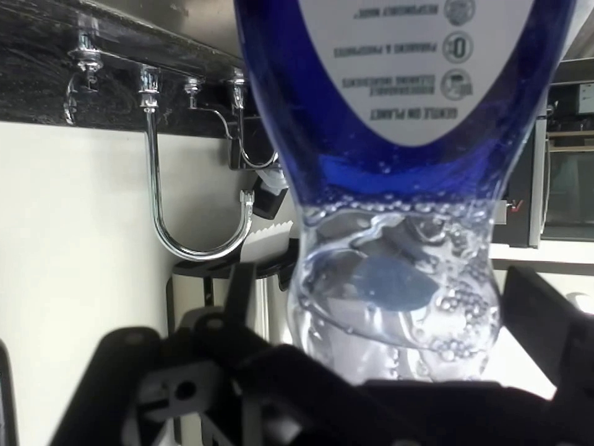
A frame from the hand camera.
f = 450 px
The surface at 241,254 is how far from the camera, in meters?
0.771
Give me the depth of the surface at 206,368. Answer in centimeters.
11.2
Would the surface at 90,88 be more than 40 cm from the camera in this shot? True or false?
true
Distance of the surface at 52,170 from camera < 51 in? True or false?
true
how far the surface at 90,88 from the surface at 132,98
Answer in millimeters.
153
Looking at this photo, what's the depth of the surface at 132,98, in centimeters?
68.9
